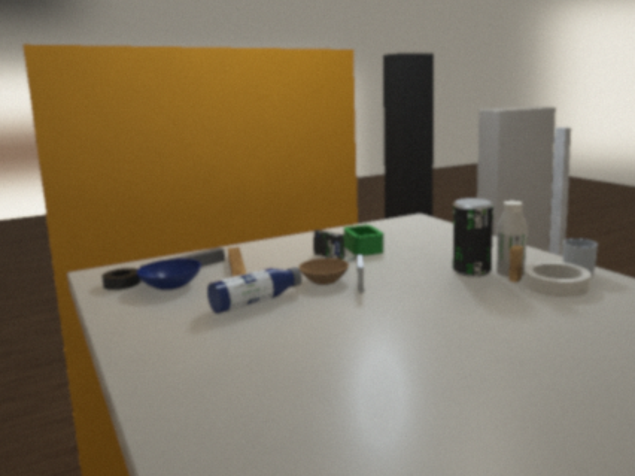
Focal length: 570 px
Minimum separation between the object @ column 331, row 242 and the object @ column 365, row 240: 0.025 metres
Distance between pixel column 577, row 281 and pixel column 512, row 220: 0.143 metres
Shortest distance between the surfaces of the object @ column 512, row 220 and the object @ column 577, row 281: 0.014 metres
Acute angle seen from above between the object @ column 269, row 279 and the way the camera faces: 56°
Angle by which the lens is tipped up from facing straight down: 75°
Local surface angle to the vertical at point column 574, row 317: 90°
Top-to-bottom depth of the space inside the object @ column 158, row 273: 0.027 metres
